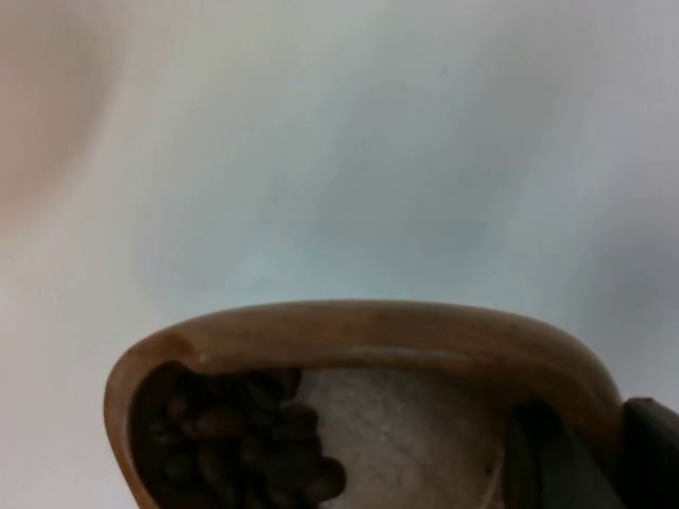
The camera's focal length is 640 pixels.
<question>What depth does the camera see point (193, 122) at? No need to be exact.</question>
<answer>30 centimeters.</answer>
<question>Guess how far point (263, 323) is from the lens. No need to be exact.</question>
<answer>12 centimeters.</answer>
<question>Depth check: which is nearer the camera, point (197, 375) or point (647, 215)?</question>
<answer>Point (197, 375).</answer>
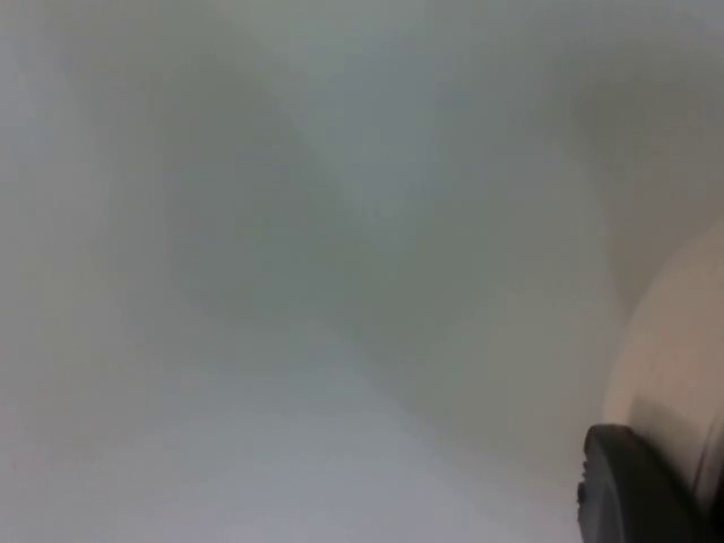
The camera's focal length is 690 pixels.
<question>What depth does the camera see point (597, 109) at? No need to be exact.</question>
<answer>21 centimeters.</answer>
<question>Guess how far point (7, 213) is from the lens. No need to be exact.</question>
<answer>21 centimeters.</answer>
